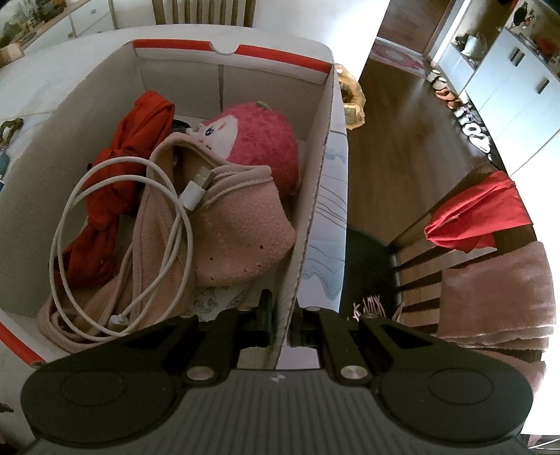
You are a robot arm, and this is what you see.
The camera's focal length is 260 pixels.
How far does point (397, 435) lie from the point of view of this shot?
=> 3.6 cm
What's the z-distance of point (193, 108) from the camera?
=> 24.7 cm
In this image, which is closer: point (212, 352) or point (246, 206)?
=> Point (212, 352)
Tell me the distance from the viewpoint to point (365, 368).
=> 6.0 cm
